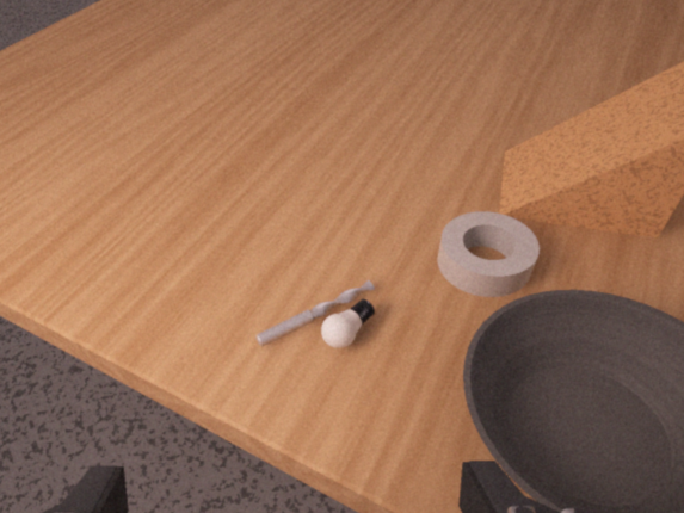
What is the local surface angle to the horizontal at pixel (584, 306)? 60°
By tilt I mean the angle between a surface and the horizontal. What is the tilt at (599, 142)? 41°
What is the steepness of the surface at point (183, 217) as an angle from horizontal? 0°
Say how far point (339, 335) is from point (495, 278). 100 millimeters
